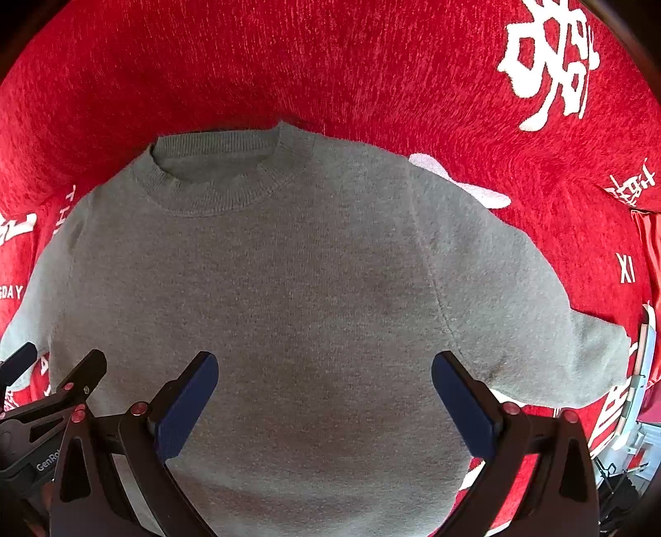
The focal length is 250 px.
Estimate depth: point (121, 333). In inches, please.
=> roughly 7.2 inches
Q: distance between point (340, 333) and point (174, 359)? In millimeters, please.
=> roughly 139 millimeters
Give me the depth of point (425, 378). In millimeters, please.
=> roughly 171 millimeters
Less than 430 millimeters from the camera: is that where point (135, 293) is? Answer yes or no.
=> yes
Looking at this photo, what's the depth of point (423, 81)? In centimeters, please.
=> roughly 14.6 centimeters
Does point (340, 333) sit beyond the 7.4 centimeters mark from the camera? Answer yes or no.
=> yes
